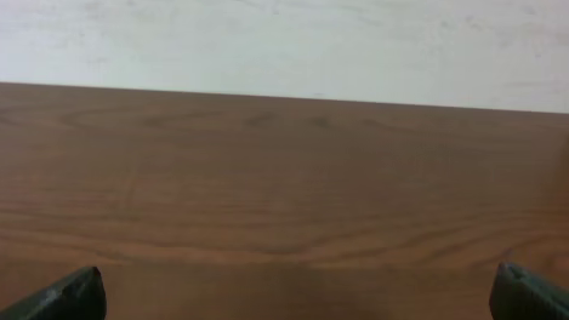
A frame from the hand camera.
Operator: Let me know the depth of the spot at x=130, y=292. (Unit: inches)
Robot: approx. 11.4 inches
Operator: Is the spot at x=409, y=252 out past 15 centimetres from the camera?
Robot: yes
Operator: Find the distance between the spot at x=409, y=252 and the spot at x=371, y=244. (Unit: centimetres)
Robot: approx. 3.3 centimetres
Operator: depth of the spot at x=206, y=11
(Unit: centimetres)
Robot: approx. 53.1 centimetres
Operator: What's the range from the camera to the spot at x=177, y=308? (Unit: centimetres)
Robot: approx. 28.2 centimetres
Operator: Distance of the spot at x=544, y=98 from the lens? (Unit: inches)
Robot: approx. 24.2 inches
